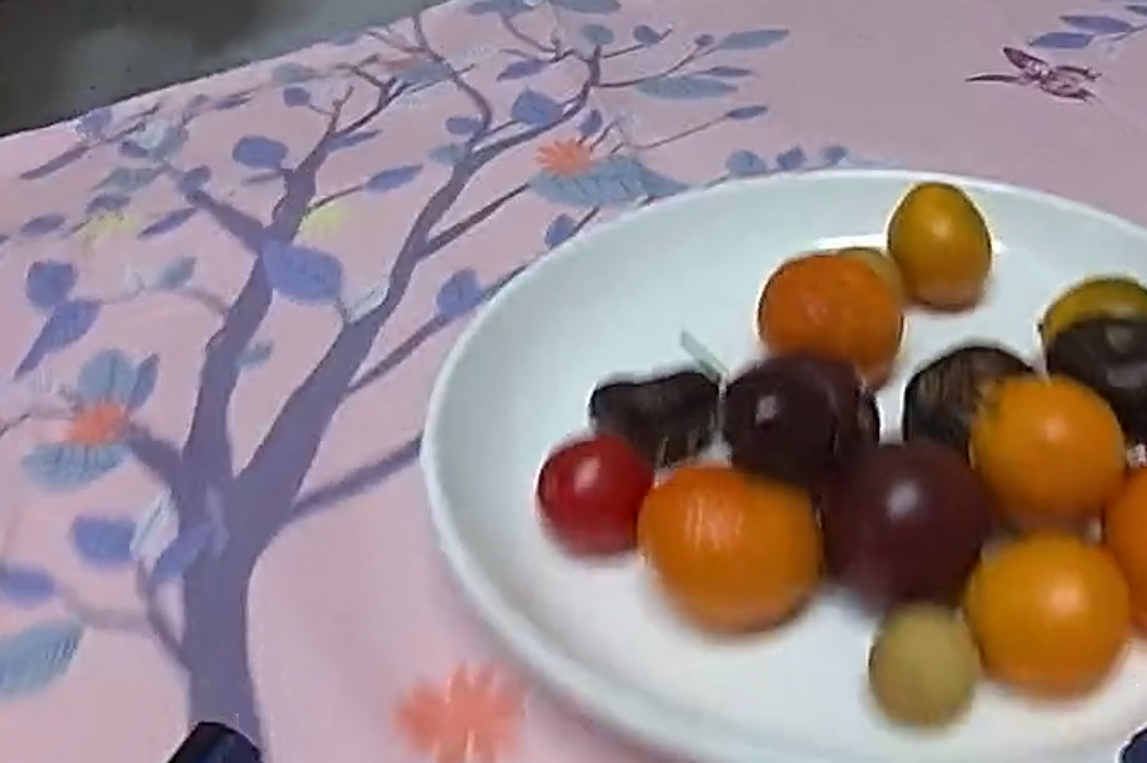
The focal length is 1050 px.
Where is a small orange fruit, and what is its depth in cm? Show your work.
Position in the image: (735, 549)
Edges: (639, 519), (817, 583)
Span in the image = √((817 − 639)² + (583 − 519)²) = 189 px
True span ≈ 4.4 cm
Distance from the camera = focal length × true span / span in the image = 1050 × 4.4 / 189 = 24.4 cm
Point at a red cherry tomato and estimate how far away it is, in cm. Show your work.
Position in the image: (593, 487)
Edges: (574, 554), (608, 436)
Span in the image = √((608 − 574)² + (554 − 436)²) = 123 px
True span ≈ 3.1 cm
Distance from the camera = focal length × true span / span in the image = 1050 × 3.1 / 123 = 26.5 cm
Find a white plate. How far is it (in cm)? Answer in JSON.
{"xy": [783, 711], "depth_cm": 23.2}
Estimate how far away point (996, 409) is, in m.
0.25
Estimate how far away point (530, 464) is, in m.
0.29
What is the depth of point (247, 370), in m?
0.35
